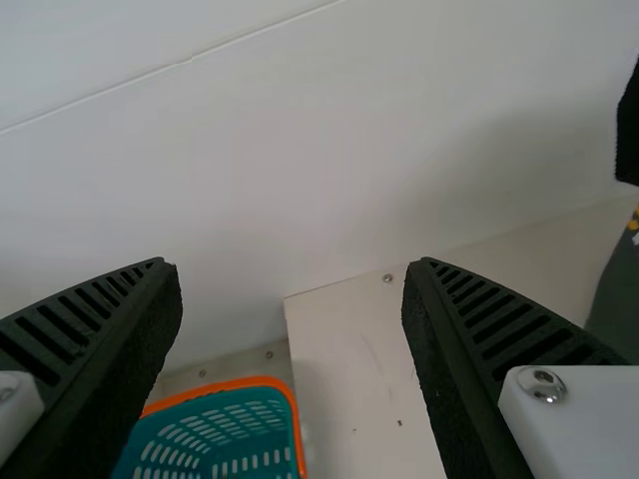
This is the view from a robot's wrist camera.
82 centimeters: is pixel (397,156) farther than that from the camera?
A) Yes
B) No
B
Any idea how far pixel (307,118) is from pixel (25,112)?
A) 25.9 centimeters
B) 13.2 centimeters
A
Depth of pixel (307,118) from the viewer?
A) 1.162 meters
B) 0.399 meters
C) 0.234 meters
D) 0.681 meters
B
